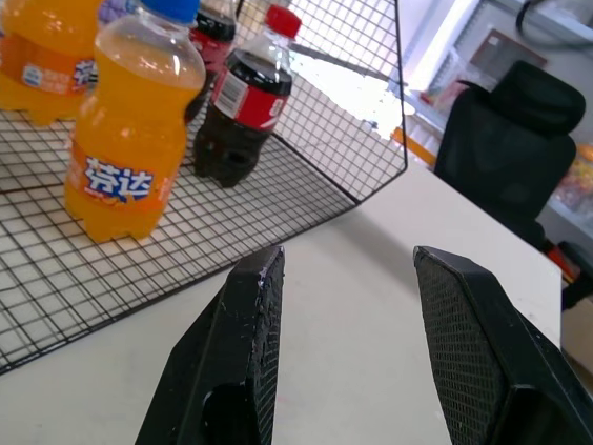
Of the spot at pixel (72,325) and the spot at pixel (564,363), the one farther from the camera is the spot at pixel (72,325).
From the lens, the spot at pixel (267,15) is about 0.319 m away.
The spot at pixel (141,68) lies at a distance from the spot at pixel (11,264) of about 0.126 m.
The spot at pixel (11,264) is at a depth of 0.225 m.
